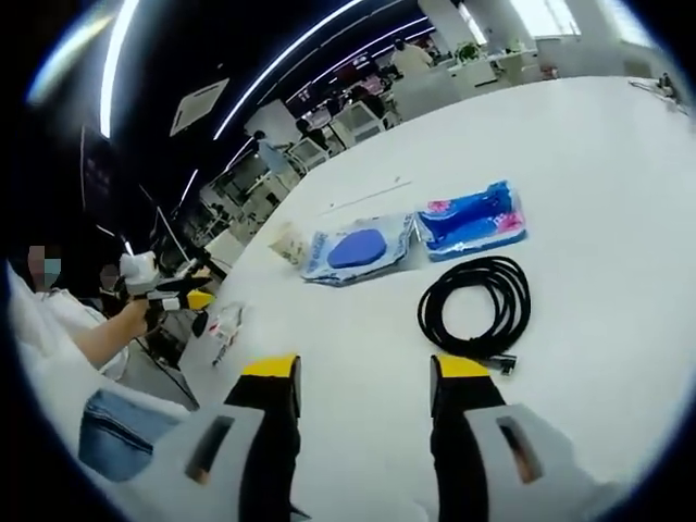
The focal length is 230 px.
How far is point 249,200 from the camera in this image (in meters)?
4.584

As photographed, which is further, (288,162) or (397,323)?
(288,162)

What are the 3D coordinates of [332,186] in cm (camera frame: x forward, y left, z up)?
(74.3, 9.4, 22.6)

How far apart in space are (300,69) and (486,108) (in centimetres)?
542.4

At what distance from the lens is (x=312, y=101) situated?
2.964 m

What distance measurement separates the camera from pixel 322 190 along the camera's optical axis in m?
0.775

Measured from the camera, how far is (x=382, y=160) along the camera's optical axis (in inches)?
25.65

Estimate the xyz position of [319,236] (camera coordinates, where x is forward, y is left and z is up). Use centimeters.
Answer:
(44.2, 8.0, 3.3)

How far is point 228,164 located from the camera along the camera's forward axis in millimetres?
4581

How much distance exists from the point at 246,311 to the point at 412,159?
1.797ft

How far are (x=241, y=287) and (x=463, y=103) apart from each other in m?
1.015

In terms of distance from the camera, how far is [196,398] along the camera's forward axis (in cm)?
34.4

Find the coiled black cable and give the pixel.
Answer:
(476, 306)

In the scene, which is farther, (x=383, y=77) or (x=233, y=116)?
(x=233, y=116)

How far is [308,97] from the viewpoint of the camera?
2.924m

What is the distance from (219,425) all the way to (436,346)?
0.195 metres

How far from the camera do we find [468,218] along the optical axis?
0.264 meters

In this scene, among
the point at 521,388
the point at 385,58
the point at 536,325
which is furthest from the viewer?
the point at 385,58
